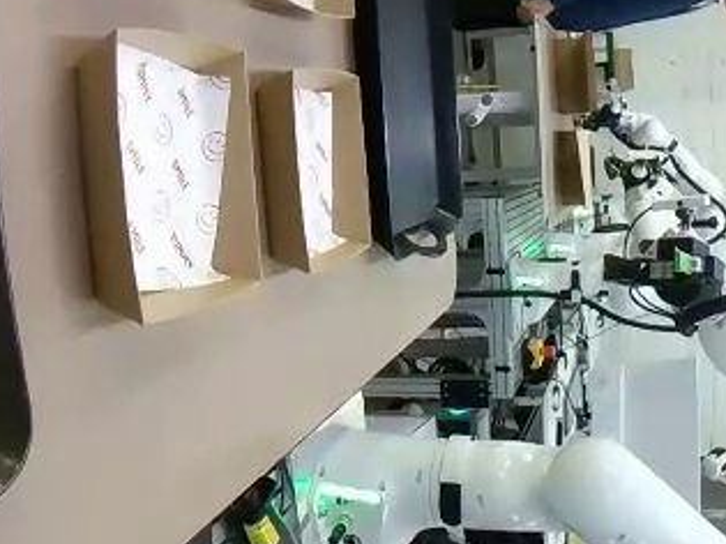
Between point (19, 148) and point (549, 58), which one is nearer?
point (19, 148)

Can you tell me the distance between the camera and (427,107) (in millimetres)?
965

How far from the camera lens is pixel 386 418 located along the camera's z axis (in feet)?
8.06

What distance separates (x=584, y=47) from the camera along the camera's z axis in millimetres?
2346

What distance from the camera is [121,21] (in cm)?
42.5

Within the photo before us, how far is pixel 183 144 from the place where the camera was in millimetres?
486

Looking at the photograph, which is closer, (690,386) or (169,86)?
(169,86)

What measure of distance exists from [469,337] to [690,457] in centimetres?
81.6

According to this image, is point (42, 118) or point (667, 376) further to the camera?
point (667, 376)

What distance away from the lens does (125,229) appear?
39.4 cm

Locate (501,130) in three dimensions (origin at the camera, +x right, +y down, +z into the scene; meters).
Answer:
(0.474, -0.497, 2.849)

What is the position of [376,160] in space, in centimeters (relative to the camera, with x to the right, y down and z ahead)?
(1.2, -10.2, 75.6)

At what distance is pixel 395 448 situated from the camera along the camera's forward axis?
0.99 m

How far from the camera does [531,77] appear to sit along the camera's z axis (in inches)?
101.06

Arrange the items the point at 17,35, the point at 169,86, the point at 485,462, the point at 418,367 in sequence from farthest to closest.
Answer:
the point at 418,367 → the point at 485,462 → the point at 169,86 → the point at 17,35

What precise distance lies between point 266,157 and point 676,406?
226.3cm

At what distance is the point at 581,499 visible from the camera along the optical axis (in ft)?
2.81

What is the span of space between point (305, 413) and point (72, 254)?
290mm

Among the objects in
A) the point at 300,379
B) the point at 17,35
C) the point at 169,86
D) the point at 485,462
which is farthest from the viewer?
the point at 485,462

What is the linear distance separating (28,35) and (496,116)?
2.45m

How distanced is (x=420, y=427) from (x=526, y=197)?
895 millimetres

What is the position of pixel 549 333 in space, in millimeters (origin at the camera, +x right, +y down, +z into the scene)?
(616, 199, 2709)

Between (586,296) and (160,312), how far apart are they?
96.50 inches
